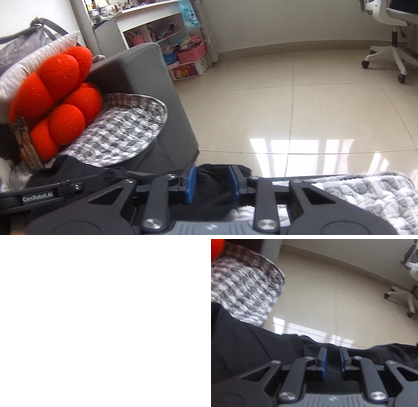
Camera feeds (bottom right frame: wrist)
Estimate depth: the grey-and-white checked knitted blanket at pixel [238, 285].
0.310 m
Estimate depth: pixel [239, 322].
0.185 m
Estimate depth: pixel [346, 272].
1.778 m
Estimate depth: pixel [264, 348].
0.168 m
